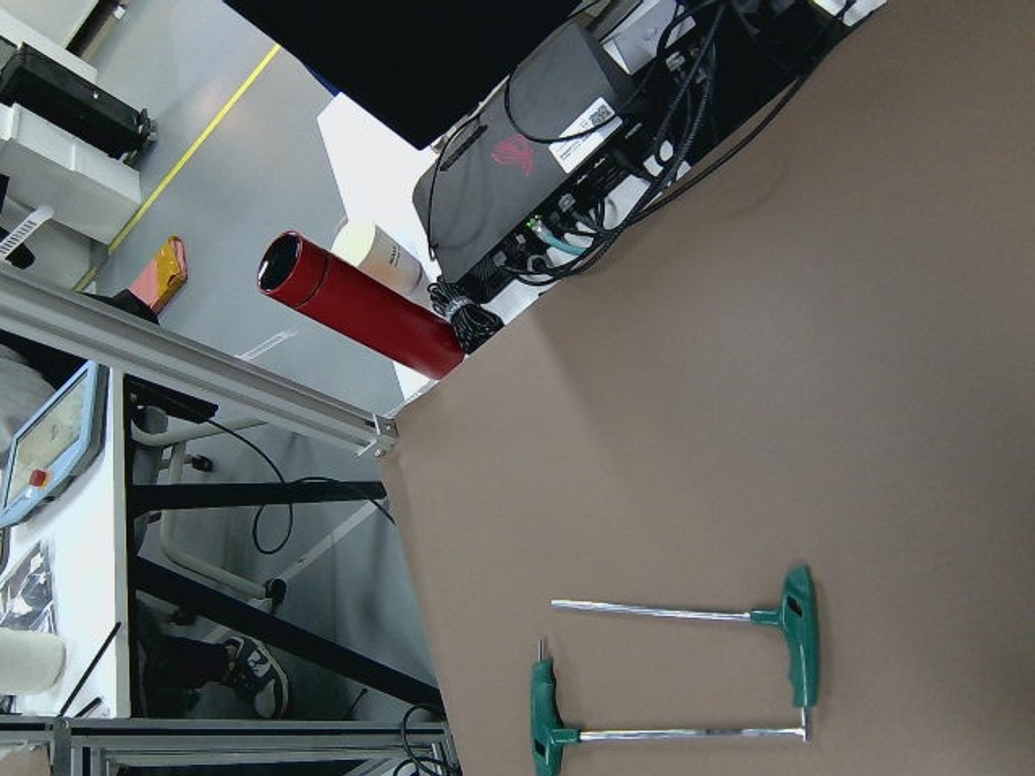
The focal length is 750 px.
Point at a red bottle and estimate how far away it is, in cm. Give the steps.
Location: (354, 298)
Edge pixels: (347, 336), (376, 281)
Size in the image = sqrt((376 - 347)**2 + (336 - 281)**2) = 62 px
Real size ~ 6.0 cm
Depth = focal length * real size / size in the image = 750 * 6.0 / 62 = 72.6 cm
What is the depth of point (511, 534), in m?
0.612
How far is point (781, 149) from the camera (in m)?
0.575
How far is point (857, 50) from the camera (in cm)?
56.3
